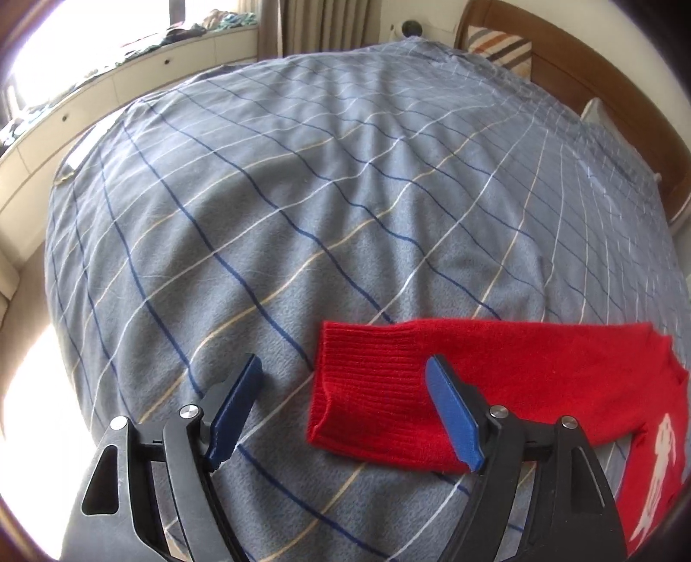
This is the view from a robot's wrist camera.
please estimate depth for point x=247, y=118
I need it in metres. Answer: Roughly 0.239 metres from the viewpoint.
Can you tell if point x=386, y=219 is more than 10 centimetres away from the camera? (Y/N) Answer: Y
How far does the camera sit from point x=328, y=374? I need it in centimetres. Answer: Roughly 11.9 centimetres from the viewpoint.
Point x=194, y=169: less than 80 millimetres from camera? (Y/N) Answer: N
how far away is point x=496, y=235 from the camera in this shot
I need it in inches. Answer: That's 7.6 inches.
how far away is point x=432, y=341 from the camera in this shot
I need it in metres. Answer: Estimated at 0.133 metres.
